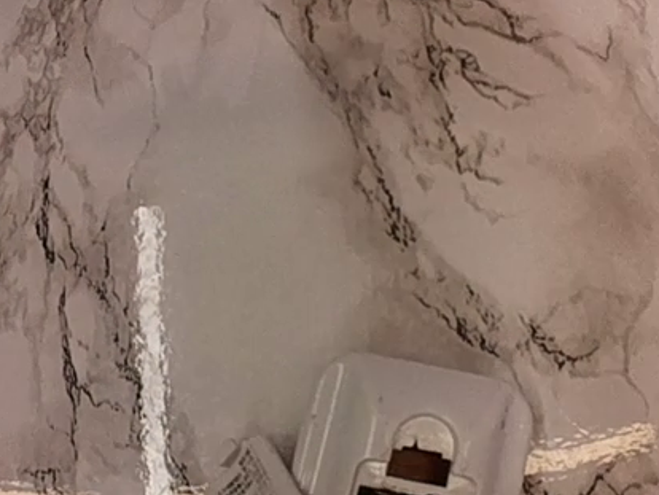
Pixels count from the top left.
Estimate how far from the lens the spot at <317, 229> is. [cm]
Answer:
Somewhere near 14.4 cm.
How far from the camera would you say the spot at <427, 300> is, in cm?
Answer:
Close to 13.4 cm.
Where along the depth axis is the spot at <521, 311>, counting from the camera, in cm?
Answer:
Around 13.1 cm.
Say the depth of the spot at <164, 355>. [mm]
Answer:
134 mm from the camera.
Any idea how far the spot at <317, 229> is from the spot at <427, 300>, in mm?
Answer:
~34 mm
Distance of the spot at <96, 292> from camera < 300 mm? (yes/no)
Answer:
yes
